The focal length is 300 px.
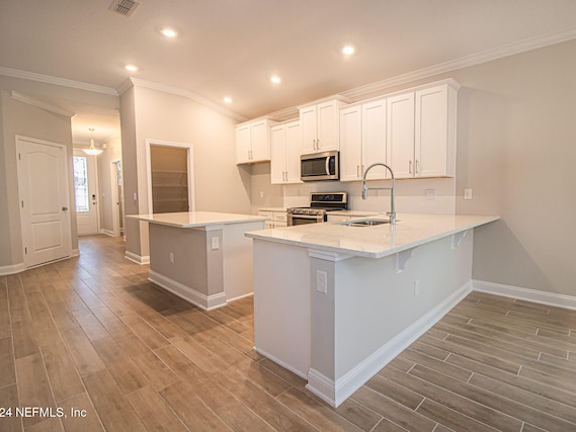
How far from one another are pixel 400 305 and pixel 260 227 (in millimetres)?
1831

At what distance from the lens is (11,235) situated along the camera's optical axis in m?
4.57

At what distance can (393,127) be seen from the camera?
365 cm

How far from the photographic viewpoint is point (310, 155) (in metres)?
4.61

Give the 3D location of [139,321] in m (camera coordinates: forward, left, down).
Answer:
(2.80, 1.38, 0.98)

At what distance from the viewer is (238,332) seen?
2553mm

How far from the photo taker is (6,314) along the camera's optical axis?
3.04 metres

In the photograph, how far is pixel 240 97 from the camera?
17.4ft

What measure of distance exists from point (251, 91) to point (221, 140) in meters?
1.31

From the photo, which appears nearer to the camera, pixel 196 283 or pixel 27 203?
pixel 196 283

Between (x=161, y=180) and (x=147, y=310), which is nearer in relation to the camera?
(x=147, y=310)

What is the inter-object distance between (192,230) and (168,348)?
1.26m

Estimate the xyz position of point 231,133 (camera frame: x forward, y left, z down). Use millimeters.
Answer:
(6075, 1141, -1691)

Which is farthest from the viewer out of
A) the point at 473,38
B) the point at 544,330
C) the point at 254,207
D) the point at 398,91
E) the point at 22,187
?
the point at 254,207

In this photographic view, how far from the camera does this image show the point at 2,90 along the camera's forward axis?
14.4 ft

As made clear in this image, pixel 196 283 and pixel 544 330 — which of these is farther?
pixel 196 283

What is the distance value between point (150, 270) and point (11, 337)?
1665 millimetres

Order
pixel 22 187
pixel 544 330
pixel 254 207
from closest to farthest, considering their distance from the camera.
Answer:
pixel 544 330 → pixel 22 187 → pixel 254 207

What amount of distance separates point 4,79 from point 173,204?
3.28m

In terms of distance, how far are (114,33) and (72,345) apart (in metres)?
3.34

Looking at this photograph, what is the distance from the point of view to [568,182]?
281cm

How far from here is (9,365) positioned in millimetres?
2127

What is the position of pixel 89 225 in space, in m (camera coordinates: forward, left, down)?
(8.91, 5.80, 0.27)
